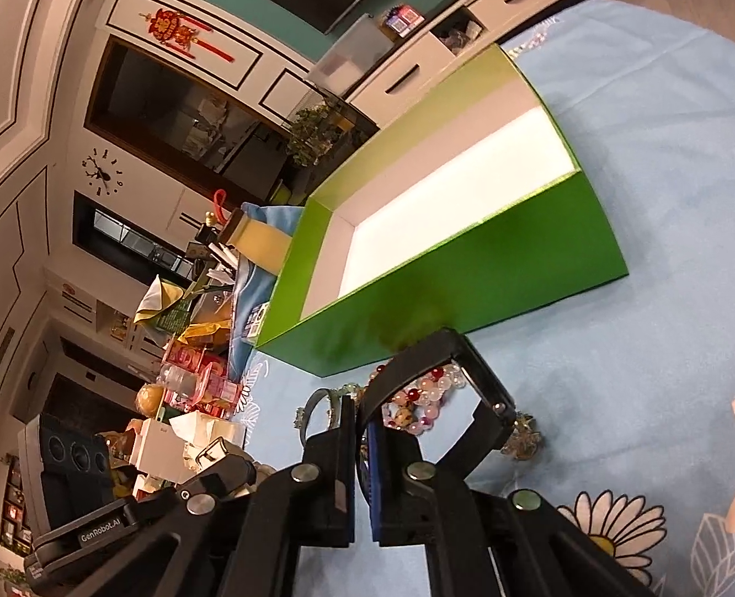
Work out whether the green box seen at (479, 280) or the small metal ornament seen at (523, 440) is the more distant one. Tell me briefly. The green box is further away.
Please tell me the depth of point (170, 476) as seen from the camera. Tell me briefly. 447 mm from the camera.
Give me the range from the camera to point (613, 510). Tell me briefly. Approximately 90 mm.
I need to know: is point (200, 283) nearer the camera than point (178, 459) is? No
Of the two, point (349, 97) and point (352, 459), which one is farther back? Tell me briefly. Point (349, 97) sits farther back.
